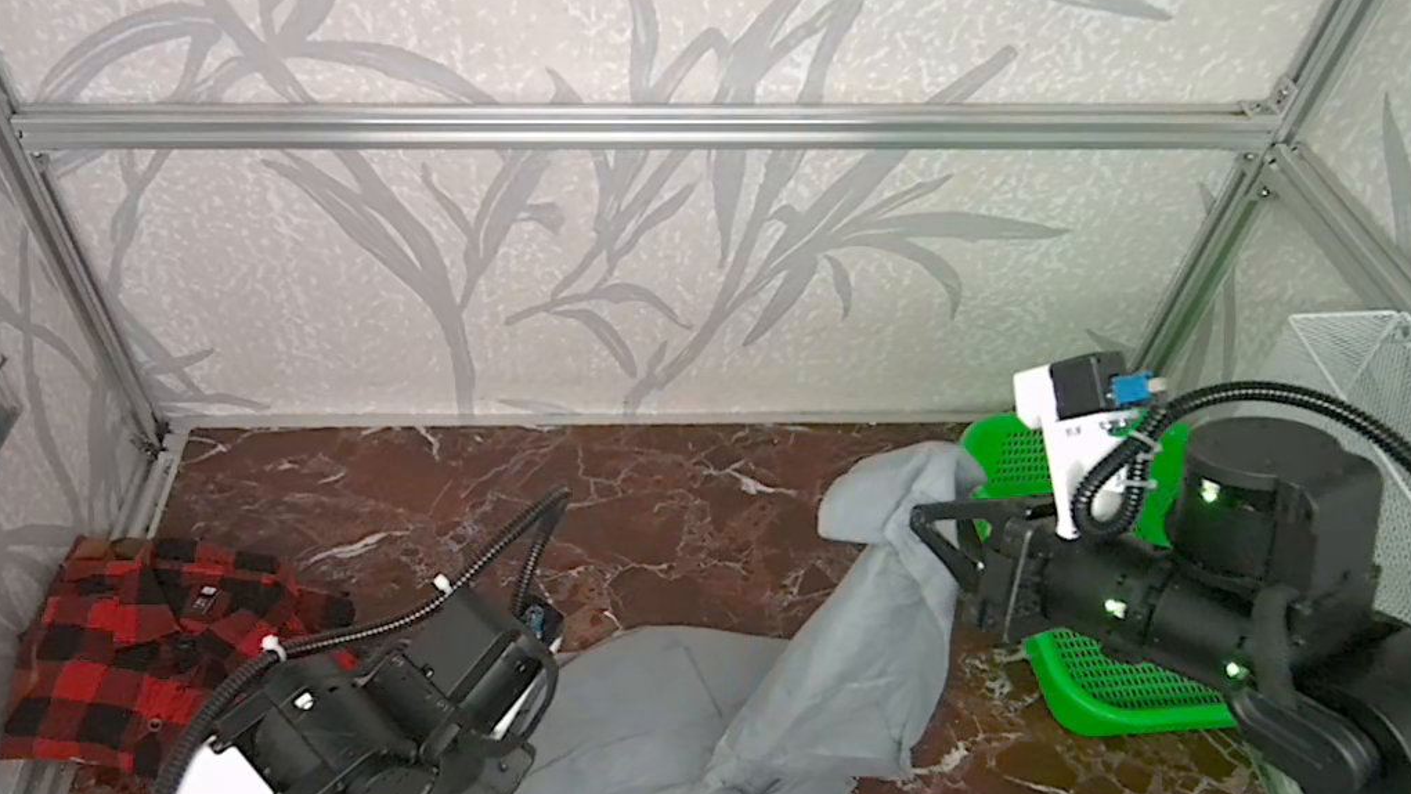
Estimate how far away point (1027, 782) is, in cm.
94.9
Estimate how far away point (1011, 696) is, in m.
1.01
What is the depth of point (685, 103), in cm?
97.9
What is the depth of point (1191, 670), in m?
0.48
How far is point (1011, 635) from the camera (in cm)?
52.6
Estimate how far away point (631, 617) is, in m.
1.07
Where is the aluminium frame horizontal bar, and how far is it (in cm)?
(31, 122), 96.4 cm
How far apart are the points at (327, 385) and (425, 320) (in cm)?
16.8
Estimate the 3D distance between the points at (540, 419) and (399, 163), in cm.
36.5
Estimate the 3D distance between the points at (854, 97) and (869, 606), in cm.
55.6
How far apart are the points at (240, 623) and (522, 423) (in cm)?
43.7
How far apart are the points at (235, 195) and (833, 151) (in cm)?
61.3
